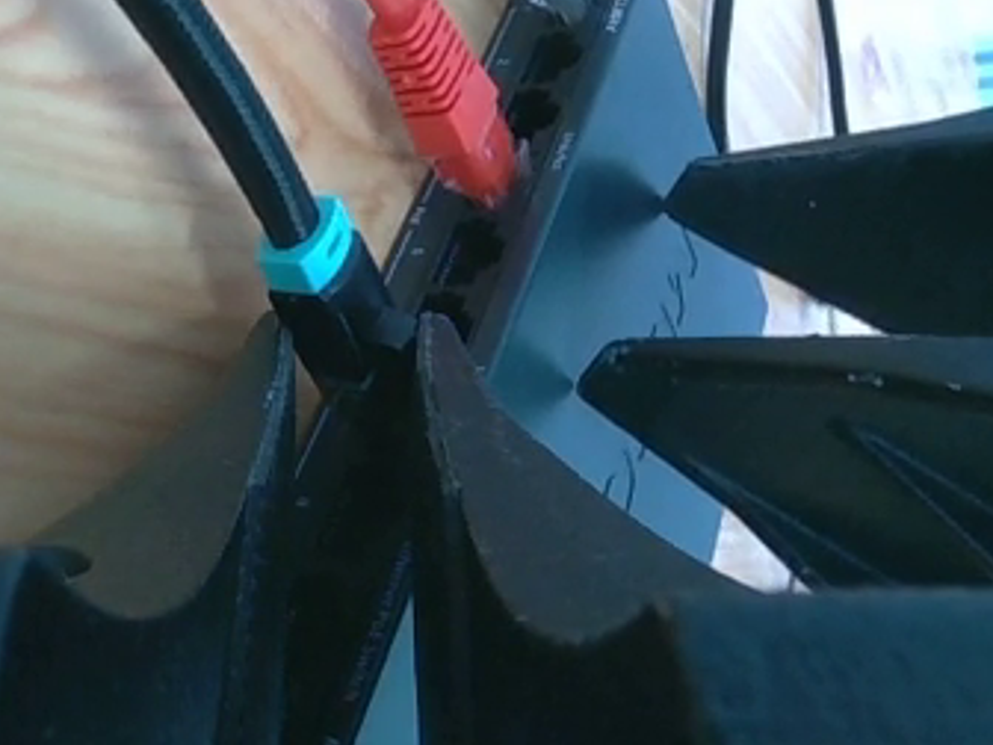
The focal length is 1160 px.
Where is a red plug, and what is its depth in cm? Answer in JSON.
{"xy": [444, 93], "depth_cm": 16.2}
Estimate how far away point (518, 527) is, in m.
0.09
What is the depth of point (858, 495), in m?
0.15
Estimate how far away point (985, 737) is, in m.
0.03
